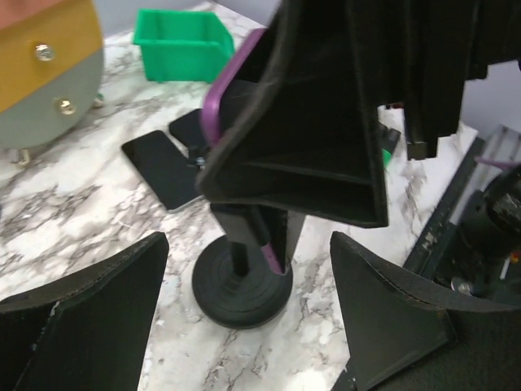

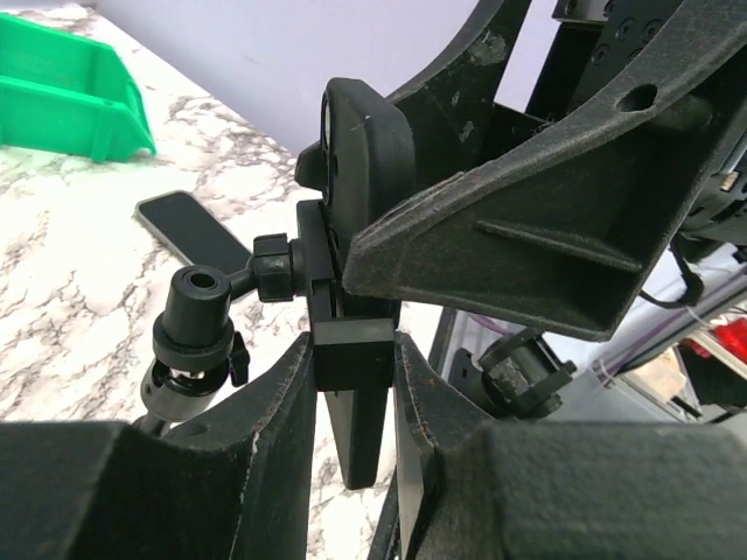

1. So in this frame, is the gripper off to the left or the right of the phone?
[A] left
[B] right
B
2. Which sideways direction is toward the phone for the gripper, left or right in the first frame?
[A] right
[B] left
B
